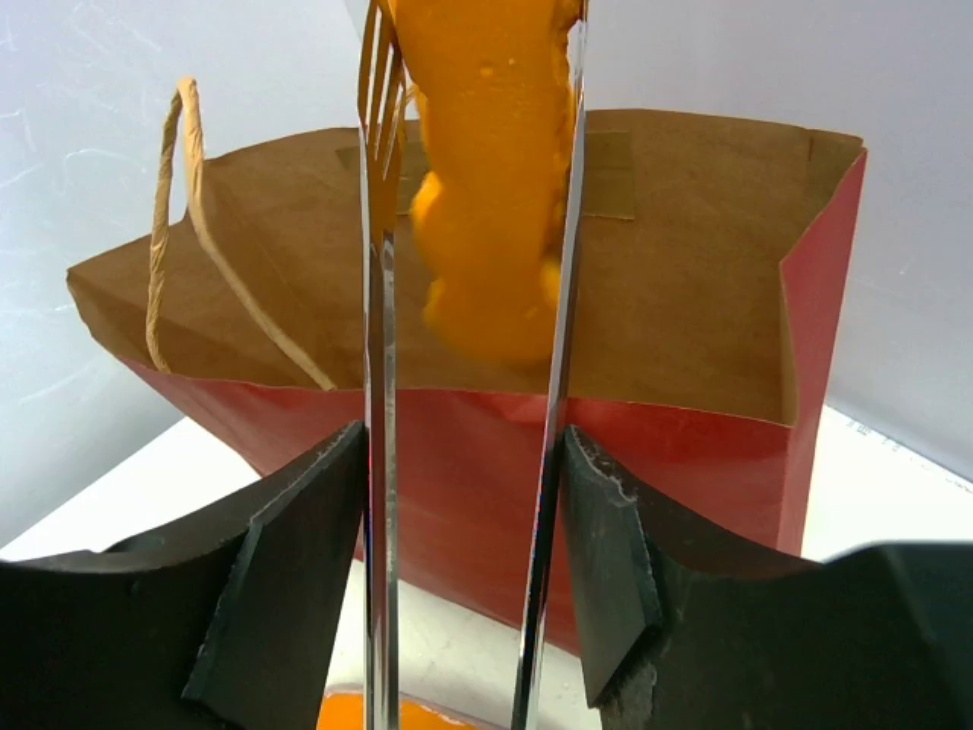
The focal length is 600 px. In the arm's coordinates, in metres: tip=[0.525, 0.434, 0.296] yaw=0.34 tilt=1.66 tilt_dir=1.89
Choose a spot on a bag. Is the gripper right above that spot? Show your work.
Bag: at (718, 224)
Going straight down, the gripper lands at: (595, 722)
Gap right in the image ≈ 0.089 m
Gap up in the image ≈ 0.108 m
Image right, in the arm's axes = (cos(yaw), sin(yaw)) = (cos(0.34), sin(0.34)) = (0.943, 0.333)
Image up, in the arm's axes = (-sin(yaw), cos(yaw)) = (-0.333, 0.943)
Move = gap right × image right + gap up × image up = 0.089 × (0.943, 0.333) + 0.108 × (-0.333, 0.943) = (0.048, 0.131) m
Goal = tip + move = (0.525, 0.434) + (0.048, 0.131) = (0.573, 0.565) m
Distance to move = √(0.048² + 0.131²) = 0.140 m
Lined up (within 0.02 m)? 0.140 ≥ 0.02, so no
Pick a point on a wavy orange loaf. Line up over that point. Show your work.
Wavy orange loaf: at (488, 61)
Going straight down, the gripper lands at: (595, 722)
Gap right in the image ≈ 0.024 m (measured parallel to the ground, though from here the point appears left of the landing spot)
Gap up in the image ≈ 0.051 m
Image right, in the arm's axes = (cos(yaw), sin(yaw)) = (cos(0.34), sin(0.34)) = (0.943, 0.333)
Image up, in the arm's axes = (-sin(yaw), cos(yaw)) = (-0.333, 0.943)
Move = gap right × image right + gap up × image up = 0.024 × (0.943, 0.333) + 0.051 × (-0.333, 0.943) = (0.006, 0.056) m
Goal = tip + move = (0.525, 0.434) + (0.006, 0.056) = (0.531, 0.490) m
Distance to move = √(0.006² + 0.056²) = 0.056 m
Lined up before moving (within 0.02 m)? 0.056 ≥ 0.02, so no
